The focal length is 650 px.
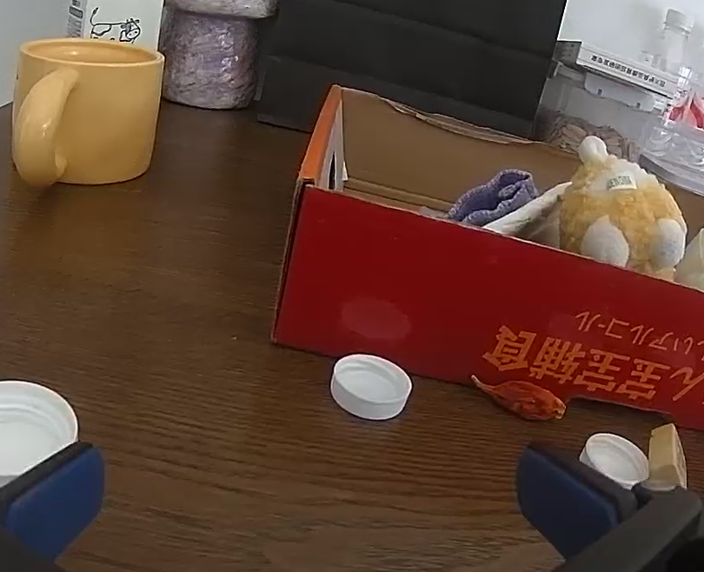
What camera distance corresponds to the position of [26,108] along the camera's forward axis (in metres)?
0.297

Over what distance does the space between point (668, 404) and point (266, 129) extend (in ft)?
1.380

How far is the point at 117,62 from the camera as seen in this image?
1.324 feet

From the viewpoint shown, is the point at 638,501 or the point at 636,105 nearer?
the point at 638,501

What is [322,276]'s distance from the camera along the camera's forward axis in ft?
0.808

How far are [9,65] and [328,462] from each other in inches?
26.92

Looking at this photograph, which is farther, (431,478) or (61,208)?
(61,208)

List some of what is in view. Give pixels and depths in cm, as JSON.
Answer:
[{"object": "large white cap", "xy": [9, 430], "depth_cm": 16.4}, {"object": "purple cloth", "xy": [498, 190], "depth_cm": 30.4}, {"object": "red cardboard box", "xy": [488, 306], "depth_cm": 24.8}, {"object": "orange-red scrap", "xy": [519, 395], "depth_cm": 25.7}, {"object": "yellow mug", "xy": [89, 110], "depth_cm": 34.2}, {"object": "yellow plush toy", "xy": [618, 216], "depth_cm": 23.7}]

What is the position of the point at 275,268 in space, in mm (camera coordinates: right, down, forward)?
(-39, -9, 330)

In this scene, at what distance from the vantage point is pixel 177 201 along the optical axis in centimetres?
37.8

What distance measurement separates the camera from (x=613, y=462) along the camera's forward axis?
228mm

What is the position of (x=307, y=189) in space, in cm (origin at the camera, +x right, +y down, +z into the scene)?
(-1.6, -3.4, 23.1)

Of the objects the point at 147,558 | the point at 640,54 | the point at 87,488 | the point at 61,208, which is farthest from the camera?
the point at 640,54

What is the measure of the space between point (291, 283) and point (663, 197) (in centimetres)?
15.5

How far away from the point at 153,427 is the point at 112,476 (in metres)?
0.027

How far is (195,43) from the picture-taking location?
564 millimetres

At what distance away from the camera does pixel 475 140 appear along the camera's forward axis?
44.3 centimetres

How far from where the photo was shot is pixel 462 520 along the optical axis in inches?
7.87
